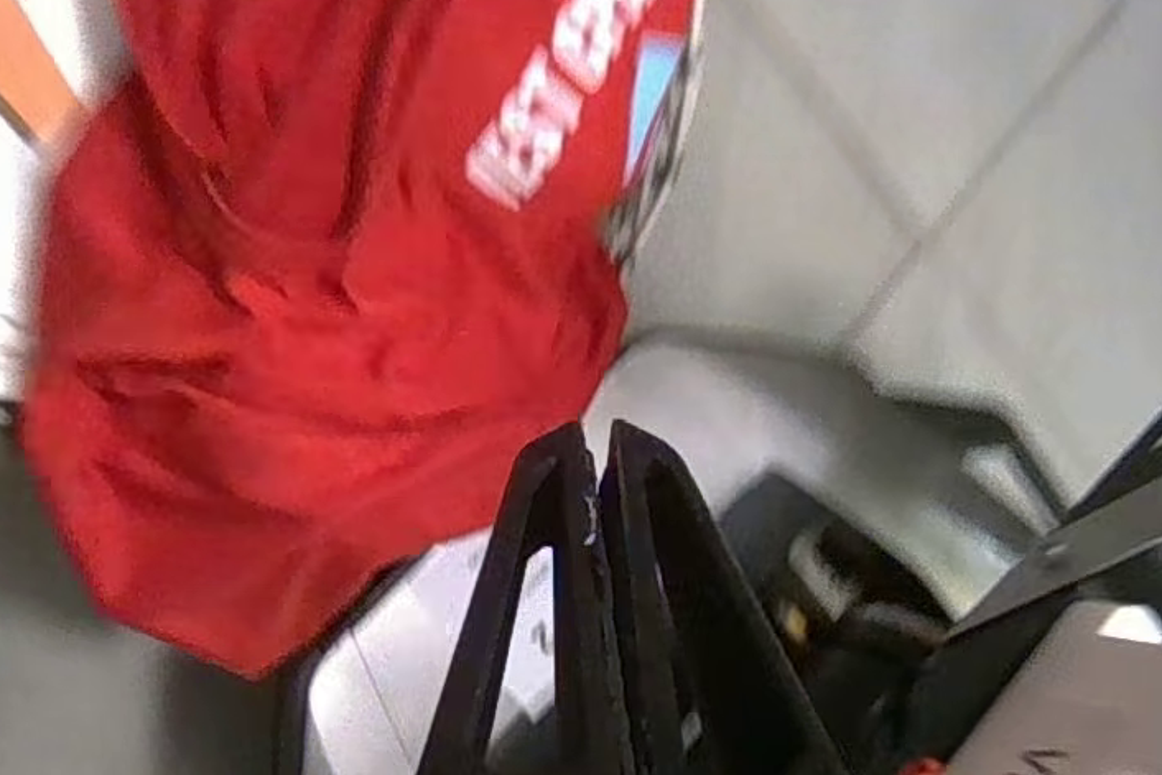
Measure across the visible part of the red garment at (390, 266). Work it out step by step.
Physical span ≈ 20.2 cm
Edges: (54, 196), (624, 316)
Span in pixels = sqrt((624 - 54)^2 + (316 - 196)^2) = 582 px
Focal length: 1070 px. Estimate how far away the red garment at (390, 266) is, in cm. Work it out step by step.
Distance from the camera = focal length * physical span / span in pixels = 1070 * 20.2 / 582 = 37.1 cm
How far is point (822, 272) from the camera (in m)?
0.87
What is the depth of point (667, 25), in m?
0.36
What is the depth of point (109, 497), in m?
0.35
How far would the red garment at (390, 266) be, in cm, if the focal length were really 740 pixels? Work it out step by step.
Distance from the camera = focal length * physical span / span in pixels = 740 * 20.2 / 582 = 25.7 cm
